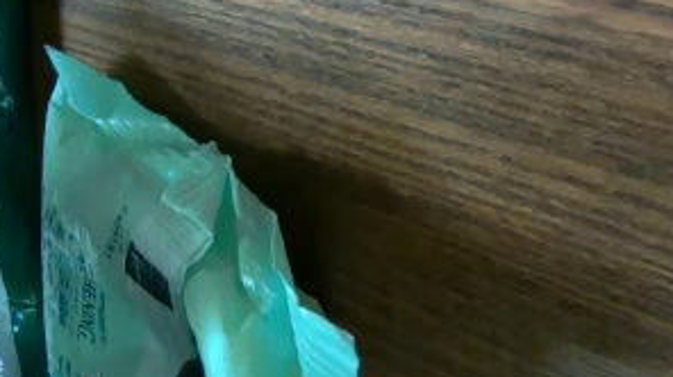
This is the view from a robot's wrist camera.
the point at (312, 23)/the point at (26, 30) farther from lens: point at (26, 30)
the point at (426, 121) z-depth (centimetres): 9.3
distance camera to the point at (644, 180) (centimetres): 8.2
